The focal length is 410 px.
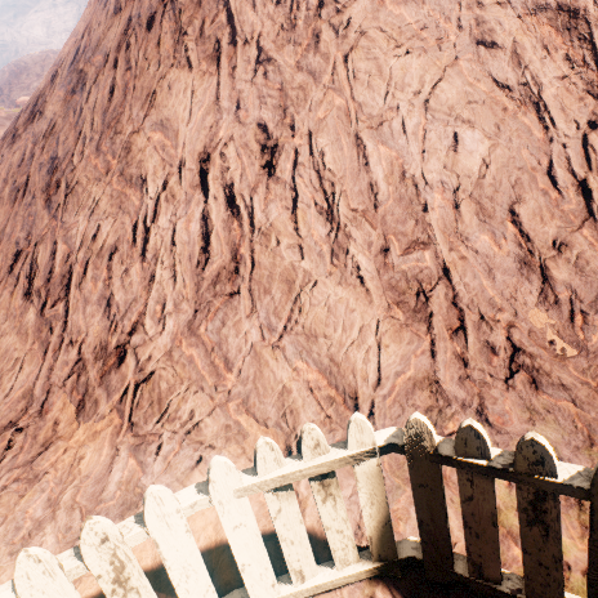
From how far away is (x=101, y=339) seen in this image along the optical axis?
14.5 ft

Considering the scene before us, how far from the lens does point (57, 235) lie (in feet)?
18.2

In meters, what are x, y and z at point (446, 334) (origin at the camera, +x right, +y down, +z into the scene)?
(1.14, 0.27, 3.26)

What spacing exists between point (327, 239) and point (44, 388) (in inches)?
137

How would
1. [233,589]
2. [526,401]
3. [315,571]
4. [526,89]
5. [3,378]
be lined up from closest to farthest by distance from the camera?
[315,571] → [233,589] → [526,401] → [526,89] → [3,378]

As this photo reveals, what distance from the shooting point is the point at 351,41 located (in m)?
4.19

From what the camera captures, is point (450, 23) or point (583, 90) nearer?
point (583, 90)

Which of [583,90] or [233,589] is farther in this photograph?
[583,90]

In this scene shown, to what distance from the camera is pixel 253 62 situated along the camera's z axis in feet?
15.3

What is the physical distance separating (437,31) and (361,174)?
157 centimetres

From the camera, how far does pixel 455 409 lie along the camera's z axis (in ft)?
9.81

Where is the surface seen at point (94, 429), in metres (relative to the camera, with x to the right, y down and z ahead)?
(-1.92, 1.22, 3.81)

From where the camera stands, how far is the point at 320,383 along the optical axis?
335 cm

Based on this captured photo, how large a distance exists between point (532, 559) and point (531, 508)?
291mm

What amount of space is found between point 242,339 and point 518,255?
2.41 m

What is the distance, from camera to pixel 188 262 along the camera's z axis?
14.0 ft

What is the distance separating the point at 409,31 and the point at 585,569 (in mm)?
4373

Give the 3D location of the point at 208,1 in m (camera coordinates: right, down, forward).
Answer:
(-1.19, -3.89, 5.26)

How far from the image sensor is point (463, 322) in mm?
3274

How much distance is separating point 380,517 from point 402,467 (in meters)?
0.80

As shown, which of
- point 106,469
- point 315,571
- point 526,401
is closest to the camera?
point 315,571

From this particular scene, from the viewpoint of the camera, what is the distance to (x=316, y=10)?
4.43 metres

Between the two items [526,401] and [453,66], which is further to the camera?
[453,66]
